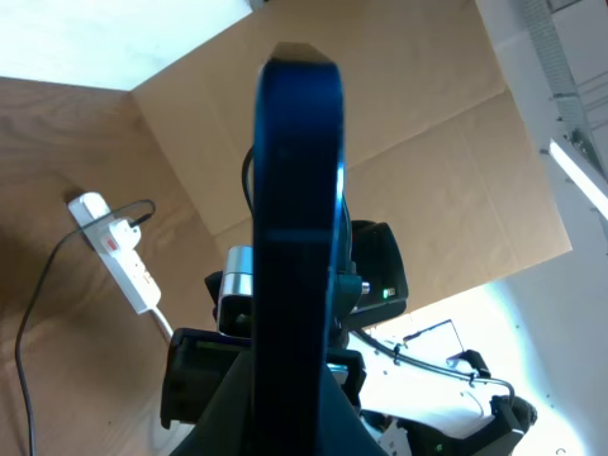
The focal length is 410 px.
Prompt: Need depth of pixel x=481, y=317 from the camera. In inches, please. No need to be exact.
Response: 149 in

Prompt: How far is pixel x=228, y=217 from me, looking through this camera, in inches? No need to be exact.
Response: 42 in

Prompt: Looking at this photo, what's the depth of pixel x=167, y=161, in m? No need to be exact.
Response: 1.03 m

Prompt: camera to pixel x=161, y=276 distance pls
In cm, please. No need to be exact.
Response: 77 cm

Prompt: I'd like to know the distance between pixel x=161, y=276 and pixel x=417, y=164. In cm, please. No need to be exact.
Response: 62 cm

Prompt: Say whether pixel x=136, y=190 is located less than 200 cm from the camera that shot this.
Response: yes

